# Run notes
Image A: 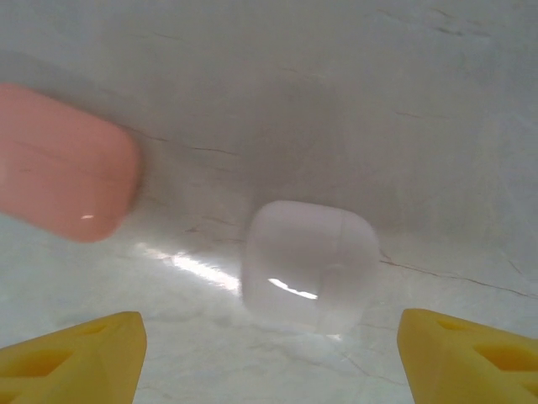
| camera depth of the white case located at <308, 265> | 13 cm |
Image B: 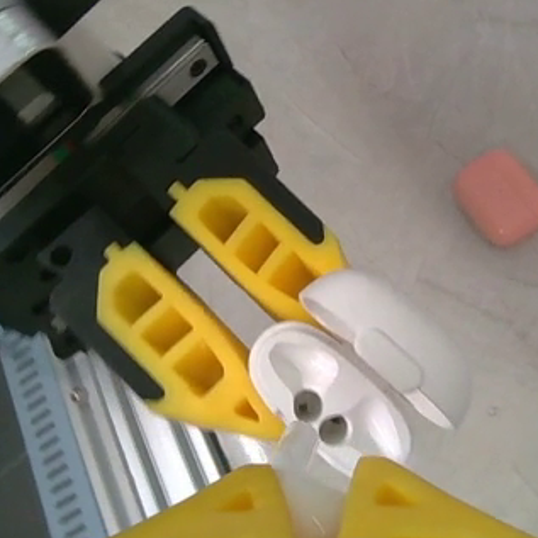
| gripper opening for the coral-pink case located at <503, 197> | 6 cm |
